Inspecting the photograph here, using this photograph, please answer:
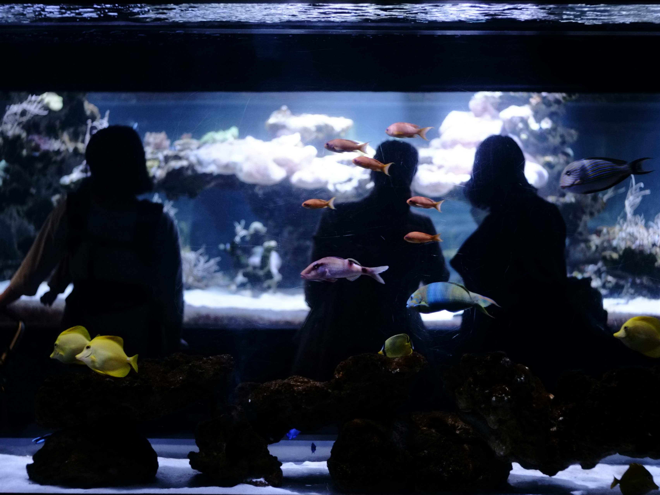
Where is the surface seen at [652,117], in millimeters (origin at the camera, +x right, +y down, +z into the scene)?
(3122, -1261, 3844)

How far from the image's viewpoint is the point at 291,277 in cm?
376

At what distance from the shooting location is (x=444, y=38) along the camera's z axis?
3.71 meters

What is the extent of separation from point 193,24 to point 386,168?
84.2 inches

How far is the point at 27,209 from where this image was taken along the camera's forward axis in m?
3.95

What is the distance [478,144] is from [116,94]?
3.49 metres

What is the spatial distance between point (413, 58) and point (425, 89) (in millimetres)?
312

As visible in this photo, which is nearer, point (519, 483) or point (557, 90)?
point (519, 483)

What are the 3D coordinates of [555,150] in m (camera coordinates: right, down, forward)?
(2.13, -0.91, 3.77)

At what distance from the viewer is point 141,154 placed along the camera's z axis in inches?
153

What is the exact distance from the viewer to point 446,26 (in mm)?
3565

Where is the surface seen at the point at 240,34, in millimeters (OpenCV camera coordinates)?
(-826, -1960, 3737)

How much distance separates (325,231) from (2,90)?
11.3 feet

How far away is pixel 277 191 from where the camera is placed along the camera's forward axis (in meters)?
3.77

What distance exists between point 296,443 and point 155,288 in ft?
6.43

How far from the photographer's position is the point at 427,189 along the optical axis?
12.2 feet

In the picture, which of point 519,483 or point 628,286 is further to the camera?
point 628,286

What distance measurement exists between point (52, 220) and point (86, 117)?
105 cm

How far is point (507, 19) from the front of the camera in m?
3.42

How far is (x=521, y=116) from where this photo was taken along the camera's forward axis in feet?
12.4
